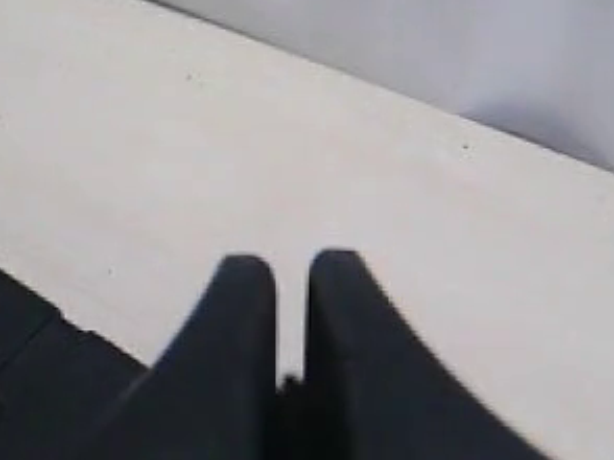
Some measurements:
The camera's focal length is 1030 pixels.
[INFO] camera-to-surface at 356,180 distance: 48.2 cm
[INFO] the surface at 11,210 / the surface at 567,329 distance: 24.1 cm
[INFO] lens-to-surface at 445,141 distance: 50.8 cm
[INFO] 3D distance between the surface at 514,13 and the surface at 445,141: 7.4 cm
